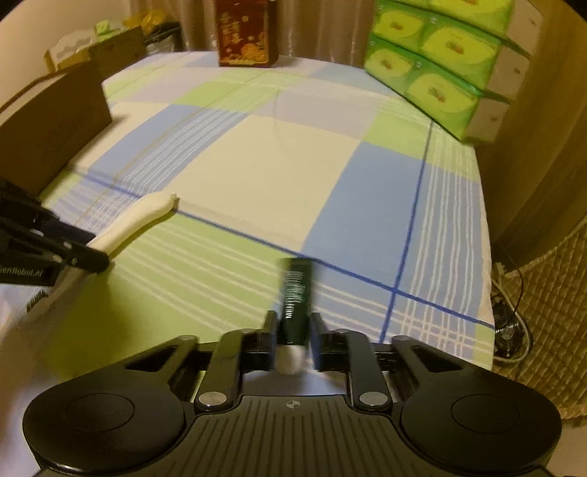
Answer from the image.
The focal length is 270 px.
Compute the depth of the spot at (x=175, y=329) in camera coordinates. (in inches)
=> 6
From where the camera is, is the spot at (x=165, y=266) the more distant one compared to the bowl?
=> can't see any bowl
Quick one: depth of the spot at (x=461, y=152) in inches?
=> 11
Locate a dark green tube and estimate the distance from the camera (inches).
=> (x=295, y=297), 5 in
